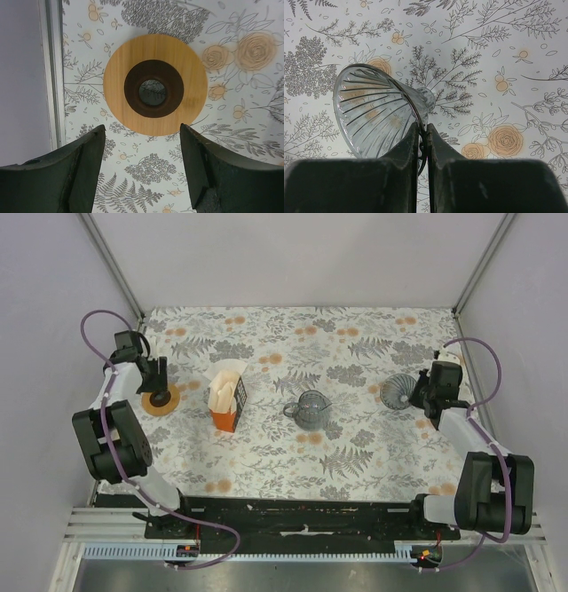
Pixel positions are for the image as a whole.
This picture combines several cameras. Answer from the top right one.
Ignoring sideways offset, the dripper at (379, 113) is ahead of the fingertips along the gripper's pointing direction by 0.05m.
The left-right offset of the dripper at (379, 113) with respect to the end effector is 0.05m left.
